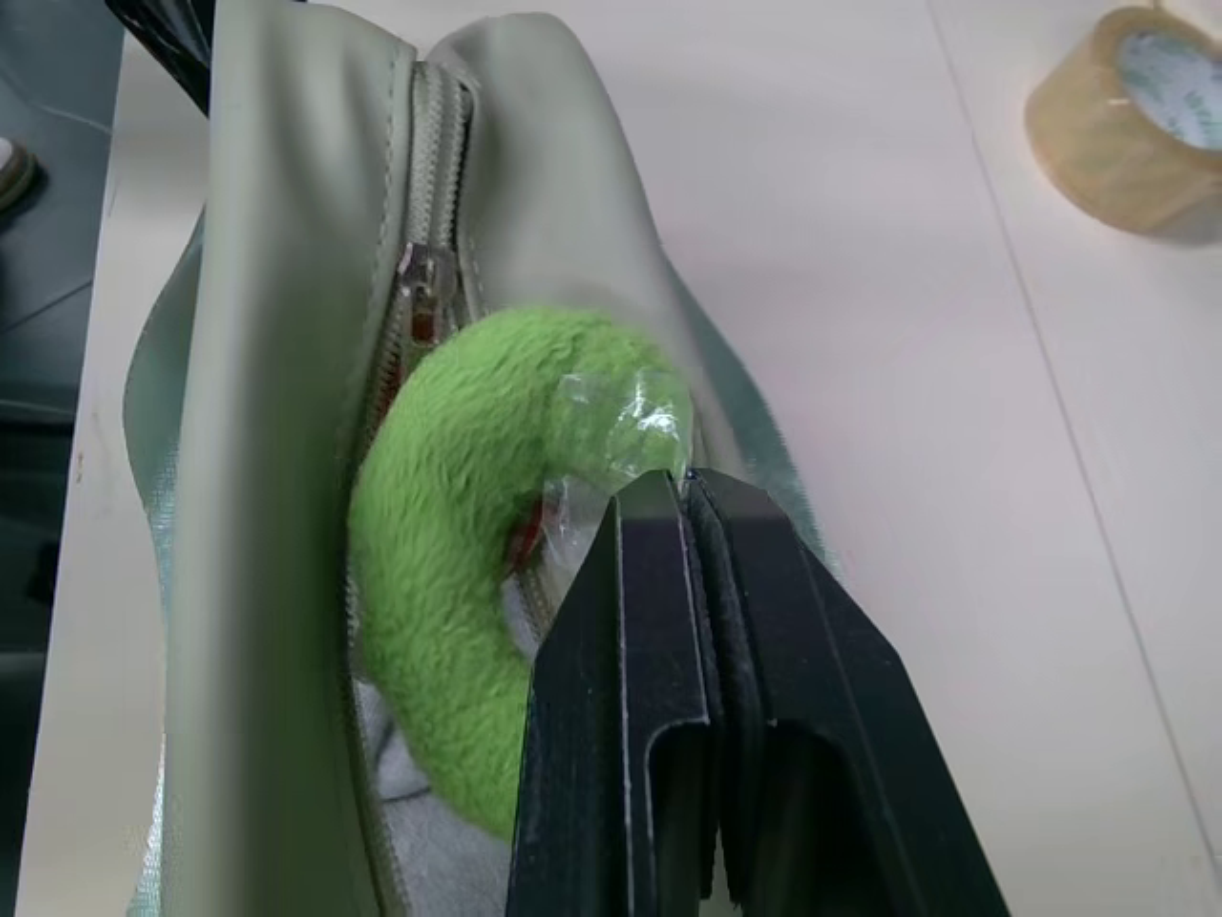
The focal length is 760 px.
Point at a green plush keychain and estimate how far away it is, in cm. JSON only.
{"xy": [472, 438], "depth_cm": 10.1}
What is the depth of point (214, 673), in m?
0.077
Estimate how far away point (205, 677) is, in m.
0.076
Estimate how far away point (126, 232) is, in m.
0.250
